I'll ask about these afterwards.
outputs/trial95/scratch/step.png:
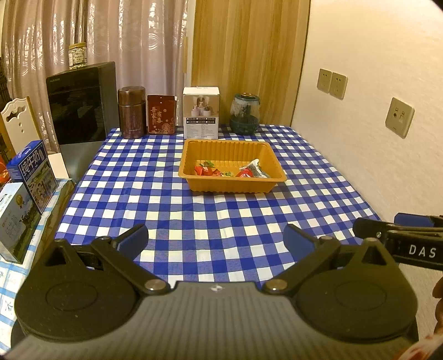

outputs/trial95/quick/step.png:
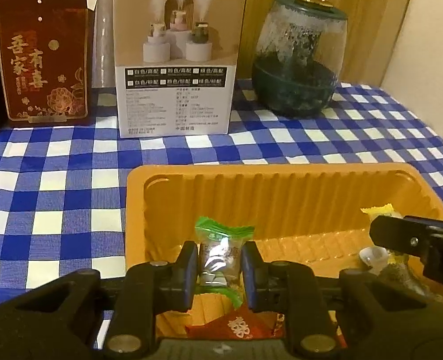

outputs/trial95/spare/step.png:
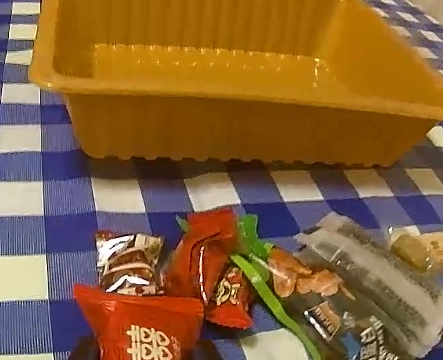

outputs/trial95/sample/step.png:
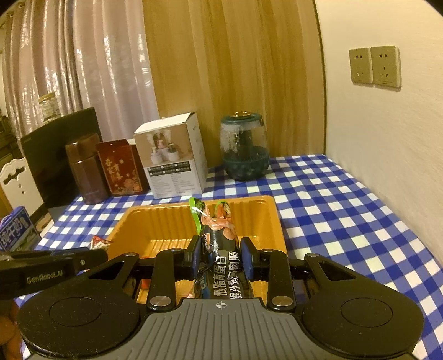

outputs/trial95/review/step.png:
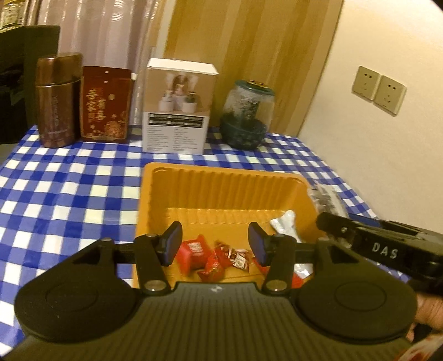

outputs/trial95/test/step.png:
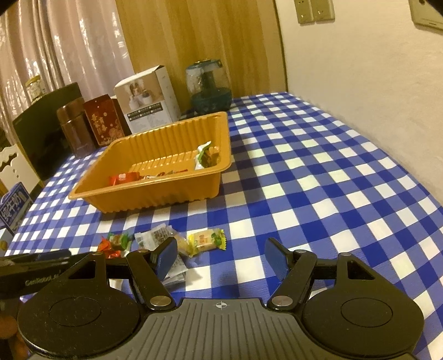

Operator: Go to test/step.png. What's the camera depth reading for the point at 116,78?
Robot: ~123.6 cm
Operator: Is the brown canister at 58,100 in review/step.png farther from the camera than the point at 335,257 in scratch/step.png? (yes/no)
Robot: yes
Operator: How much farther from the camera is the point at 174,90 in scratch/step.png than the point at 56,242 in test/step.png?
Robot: 127.9 cm
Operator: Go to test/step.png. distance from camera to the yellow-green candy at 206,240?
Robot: ~22.5 cm
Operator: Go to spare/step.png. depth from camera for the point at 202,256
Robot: ~22.0 cm
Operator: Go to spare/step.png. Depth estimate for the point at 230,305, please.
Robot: ~21.7 cm
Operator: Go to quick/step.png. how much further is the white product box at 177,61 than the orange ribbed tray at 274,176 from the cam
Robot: ~6.6 cm
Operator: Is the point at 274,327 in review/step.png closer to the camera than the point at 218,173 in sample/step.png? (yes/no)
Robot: yes
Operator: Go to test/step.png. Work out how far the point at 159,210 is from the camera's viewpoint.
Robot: ~30.2 cm
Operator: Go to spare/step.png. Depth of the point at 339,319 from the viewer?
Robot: ~21.0 cm
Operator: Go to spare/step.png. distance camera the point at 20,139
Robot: ~29.9 cm
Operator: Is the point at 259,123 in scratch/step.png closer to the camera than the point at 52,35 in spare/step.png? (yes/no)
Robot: no
